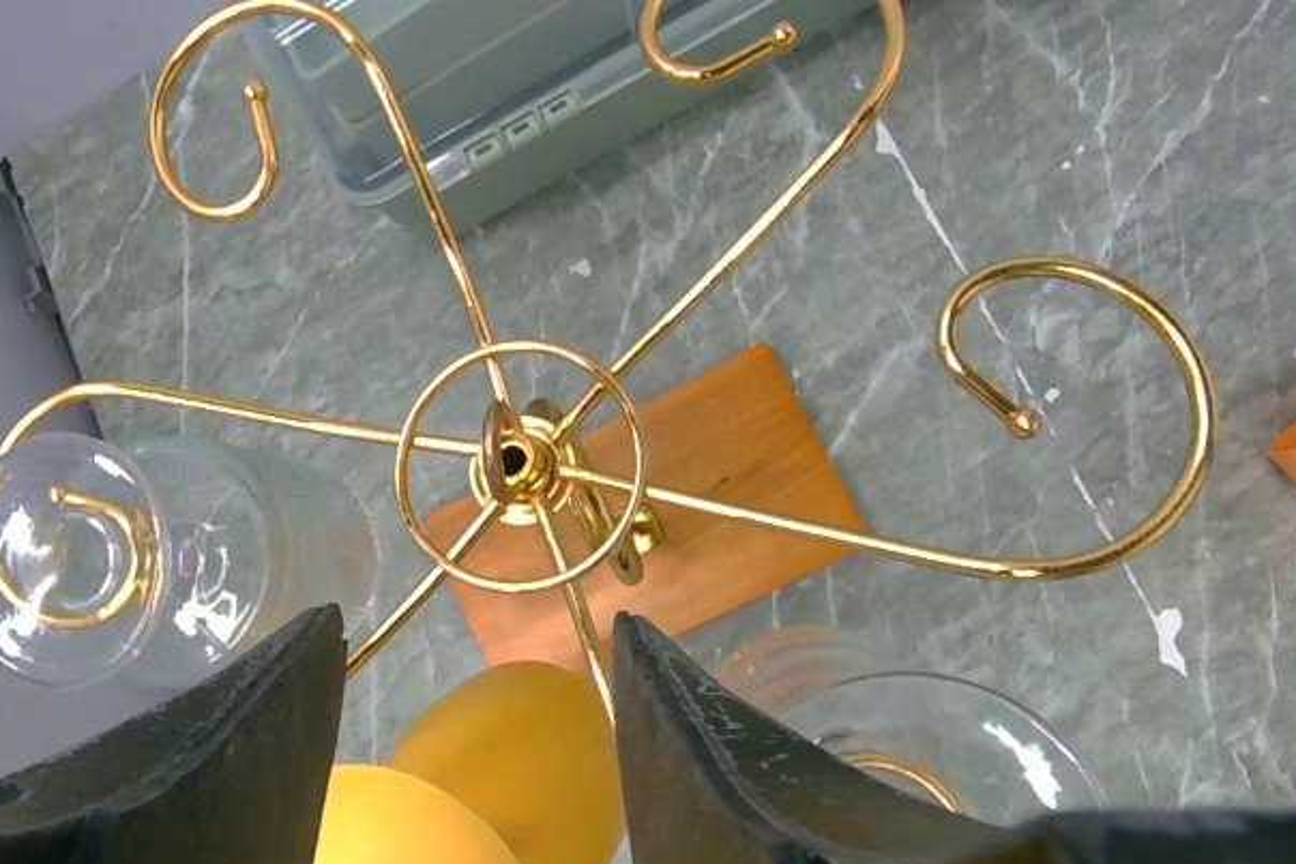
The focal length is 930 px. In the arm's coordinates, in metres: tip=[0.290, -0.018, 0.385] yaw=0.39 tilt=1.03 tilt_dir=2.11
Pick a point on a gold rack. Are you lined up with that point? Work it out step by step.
Gold rack: at (537, 481)
Where the gripper would land if it went straight down: (661, 635)
Error right in the picture ≈ -0.001 m
Error up in the picture ≈ 0.033 m
Picture right, in the arm's axes = (cos(yaw), sin(yaw)) = (cos(0.39), sin(0.39)) = (0.925, 0.380)
Picture up, in the arm's axes = (-sin(yaw), cos(yaw)) = (-0.380, 0.925)
Move = error right * picture right + error up * picture up = -0.001 * (0.925, 0.380) + 0.033 * (-0.380, 0.925) = (-0.013, 0.030) m
New position = tip + move = (0.290, -0.018) + (-0.013, 0.030) = (0.277, 0.012) m
Length of the move = sqrt((-0.013)^2 + 0.030^2) = 0.033 m
Lined up (within 0.02 m)? 0.033 >= 0.02, so no
